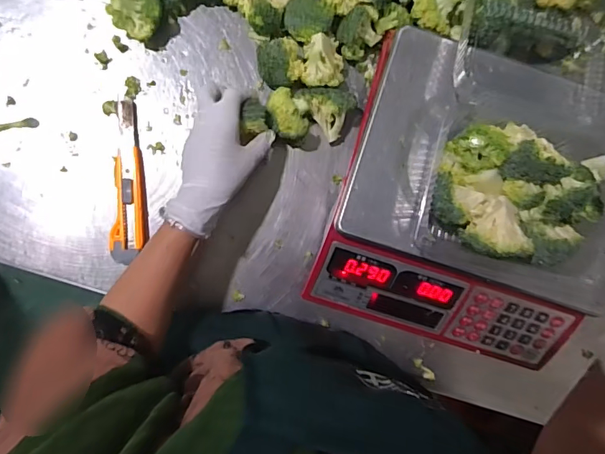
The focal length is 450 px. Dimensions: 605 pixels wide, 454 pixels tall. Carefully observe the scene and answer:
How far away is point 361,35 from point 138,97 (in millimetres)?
274

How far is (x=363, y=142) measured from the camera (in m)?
0.462

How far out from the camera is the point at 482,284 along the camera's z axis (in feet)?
1.638

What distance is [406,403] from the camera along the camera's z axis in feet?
1.159

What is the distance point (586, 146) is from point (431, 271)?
18.5 cm

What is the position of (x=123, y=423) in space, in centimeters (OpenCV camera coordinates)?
(-11.4, 12.5, 27.6)

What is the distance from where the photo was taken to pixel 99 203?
53.2cm

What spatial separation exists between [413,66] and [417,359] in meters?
0.349

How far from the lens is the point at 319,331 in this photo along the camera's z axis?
0.508 m

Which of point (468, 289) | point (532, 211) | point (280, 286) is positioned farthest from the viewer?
point (280, 286)

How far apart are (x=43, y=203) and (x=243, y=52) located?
12.16 inches

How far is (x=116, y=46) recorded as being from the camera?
0.525 metres

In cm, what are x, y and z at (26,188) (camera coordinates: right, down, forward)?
(-33.7, -4.7, 52.2)

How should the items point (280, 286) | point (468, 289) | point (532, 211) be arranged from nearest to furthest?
1. point (532, 211)
2. point (468, 289)
3. point (280, 286)

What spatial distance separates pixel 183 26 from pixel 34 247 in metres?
0.325

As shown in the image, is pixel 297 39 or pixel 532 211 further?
pixel 297 39

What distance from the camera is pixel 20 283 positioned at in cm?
125.5

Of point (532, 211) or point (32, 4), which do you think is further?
point (32, 4)

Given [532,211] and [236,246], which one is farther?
[236,246]

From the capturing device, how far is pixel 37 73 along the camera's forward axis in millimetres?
519

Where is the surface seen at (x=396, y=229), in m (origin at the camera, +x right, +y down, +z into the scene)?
(0.095, 0.003, 0.462)

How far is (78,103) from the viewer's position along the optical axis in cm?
52.3

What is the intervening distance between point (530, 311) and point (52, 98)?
60.7 cm
